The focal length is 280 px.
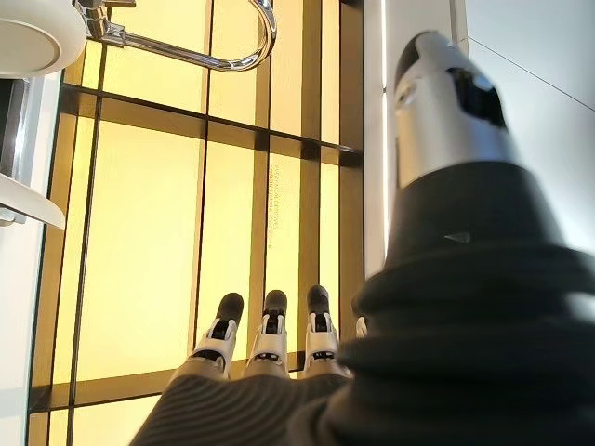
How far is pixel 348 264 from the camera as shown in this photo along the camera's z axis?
2.805ft

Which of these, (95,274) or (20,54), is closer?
(20,54)

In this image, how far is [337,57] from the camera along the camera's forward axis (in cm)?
91.0

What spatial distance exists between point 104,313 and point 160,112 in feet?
1.439

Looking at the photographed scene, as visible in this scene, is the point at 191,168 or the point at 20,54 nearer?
the point at 20,54

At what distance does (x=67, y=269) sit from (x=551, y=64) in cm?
115.1

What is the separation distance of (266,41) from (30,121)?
423 millimetres

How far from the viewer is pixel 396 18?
741mm

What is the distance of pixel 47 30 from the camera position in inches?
13.20

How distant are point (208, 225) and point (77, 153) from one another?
11.74 inches

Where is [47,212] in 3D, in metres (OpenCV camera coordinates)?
(-0.280, -0.013, 0.327)

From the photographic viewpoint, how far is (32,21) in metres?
0.317

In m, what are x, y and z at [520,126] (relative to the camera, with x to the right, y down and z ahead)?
(0.473, -0.203, 0.602)

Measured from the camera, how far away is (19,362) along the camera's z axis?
45.3 cm

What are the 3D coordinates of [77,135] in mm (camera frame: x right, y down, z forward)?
(-444, -183, 590)

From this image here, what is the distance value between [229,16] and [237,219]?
55.2 cm

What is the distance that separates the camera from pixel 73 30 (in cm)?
35.9

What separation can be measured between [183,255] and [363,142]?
1.870 feet

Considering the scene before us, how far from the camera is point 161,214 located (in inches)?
25.52

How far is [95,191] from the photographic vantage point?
0.599 metres

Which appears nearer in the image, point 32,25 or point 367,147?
point 32,25

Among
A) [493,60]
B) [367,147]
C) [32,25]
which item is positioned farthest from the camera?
[367,147]

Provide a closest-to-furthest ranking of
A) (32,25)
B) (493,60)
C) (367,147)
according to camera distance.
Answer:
1. (32,25)
2. (493,60)
3. (367,147)
